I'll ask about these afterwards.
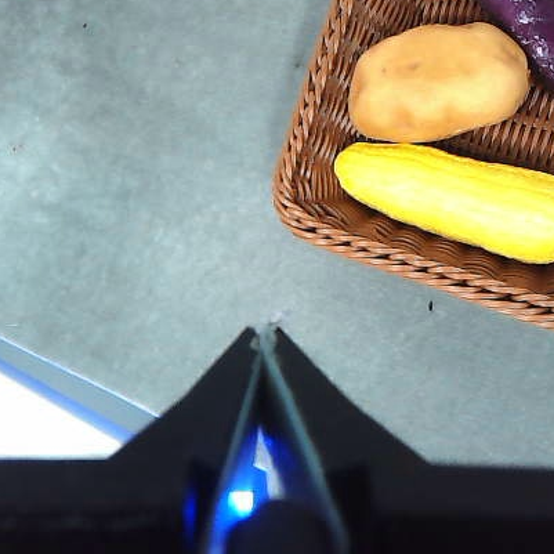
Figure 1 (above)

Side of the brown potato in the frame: right.
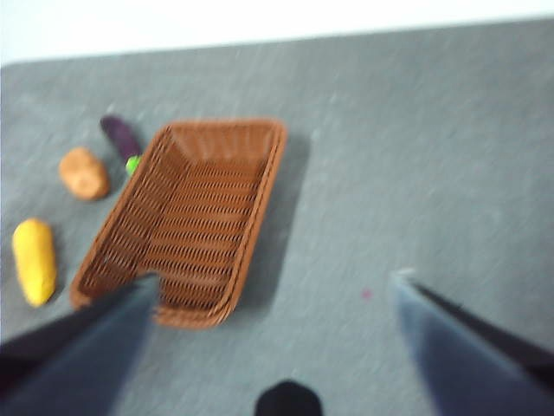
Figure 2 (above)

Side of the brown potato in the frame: left.
